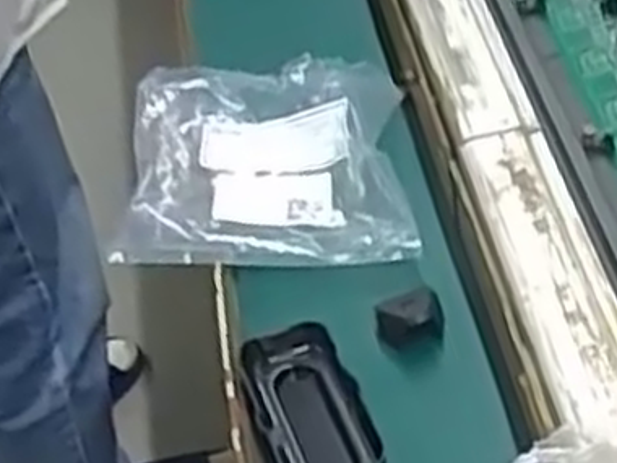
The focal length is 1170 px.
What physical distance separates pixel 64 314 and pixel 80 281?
33 millimetres

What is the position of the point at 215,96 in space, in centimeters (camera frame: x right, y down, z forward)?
(-6.0, -8.9, 79.8)

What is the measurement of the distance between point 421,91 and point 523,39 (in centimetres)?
7.5

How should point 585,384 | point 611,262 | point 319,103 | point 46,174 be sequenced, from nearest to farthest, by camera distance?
point 585,384 → point 611,262 → point 319,103 → point 46,174

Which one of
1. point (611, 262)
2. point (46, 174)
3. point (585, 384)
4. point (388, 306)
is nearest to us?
point (585, 384)

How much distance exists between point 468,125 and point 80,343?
57.1 cm

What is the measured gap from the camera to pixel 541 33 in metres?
0.750

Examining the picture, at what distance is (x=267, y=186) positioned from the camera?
0.736 metres

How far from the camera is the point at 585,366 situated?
0.542 meters

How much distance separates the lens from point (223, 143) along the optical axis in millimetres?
761

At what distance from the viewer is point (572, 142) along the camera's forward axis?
659 millimetres

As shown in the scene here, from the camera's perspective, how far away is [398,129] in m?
0.789

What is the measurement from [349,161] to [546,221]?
0.521 feet

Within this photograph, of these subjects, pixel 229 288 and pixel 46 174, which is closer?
pixel 229 288

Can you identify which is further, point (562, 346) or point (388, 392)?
point (388, 392)

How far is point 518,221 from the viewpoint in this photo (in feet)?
2.014

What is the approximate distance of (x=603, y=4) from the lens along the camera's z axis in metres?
0.748

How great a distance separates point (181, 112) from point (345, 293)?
188mm

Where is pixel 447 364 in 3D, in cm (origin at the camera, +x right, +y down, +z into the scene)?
(7.6, 7.4, 64.1)

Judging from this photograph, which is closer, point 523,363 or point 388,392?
point 523,363

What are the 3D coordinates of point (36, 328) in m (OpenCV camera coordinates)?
(-0.242, 0.089, 1.097)

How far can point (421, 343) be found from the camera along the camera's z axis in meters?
0.645

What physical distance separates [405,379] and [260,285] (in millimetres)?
105
